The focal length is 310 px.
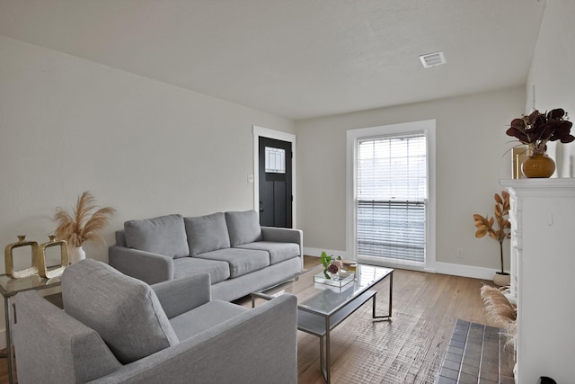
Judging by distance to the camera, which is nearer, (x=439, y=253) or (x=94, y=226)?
(x=94, y=226)

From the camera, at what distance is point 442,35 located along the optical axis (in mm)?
2520

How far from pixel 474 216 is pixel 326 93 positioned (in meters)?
2.48

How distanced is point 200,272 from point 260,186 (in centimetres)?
228

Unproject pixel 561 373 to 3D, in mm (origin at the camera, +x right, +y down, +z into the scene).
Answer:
(1336, 883, 1511)

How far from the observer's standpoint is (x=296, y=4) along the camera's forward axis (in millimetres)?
2084

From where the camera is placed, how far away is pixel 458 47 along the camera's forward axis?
2.74m

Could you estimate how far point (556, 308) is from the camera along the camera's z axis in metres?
1.51

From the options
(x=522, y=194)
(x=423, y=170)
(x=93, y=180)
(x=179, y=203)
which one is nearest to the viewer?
(x=522, y=194)

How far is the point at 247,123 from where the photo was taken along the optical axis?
4734 millimetres

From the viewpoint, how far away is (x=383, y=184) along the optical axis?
4.90 m

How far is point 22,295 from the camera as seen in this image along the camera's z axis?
1422 millimetres

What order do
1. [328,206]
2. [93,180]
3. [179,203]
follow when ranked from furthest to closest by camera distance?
1. [328,206]
2. [179,203]
3. [93,180]

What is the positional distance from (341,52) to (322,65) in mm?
328

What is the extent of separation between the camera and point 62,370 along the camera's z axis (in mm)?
1000

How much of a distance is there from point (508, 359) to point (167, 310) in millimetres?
2412

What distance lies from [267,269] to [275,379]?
2097 mm

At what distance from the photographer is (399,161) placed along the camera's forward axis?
15.5ft

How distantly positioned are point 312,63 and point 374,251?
3.17m

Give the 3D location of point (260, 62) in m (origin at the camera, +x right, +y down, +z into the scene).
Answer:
(-0.26, -1.27, 3.05)

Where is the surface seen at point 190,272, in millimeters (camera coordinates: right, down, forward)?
(-900, 739, 2867)

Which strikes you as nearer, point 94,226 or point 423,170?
point 94,226

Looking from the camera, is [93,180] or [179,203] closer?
[93,180]
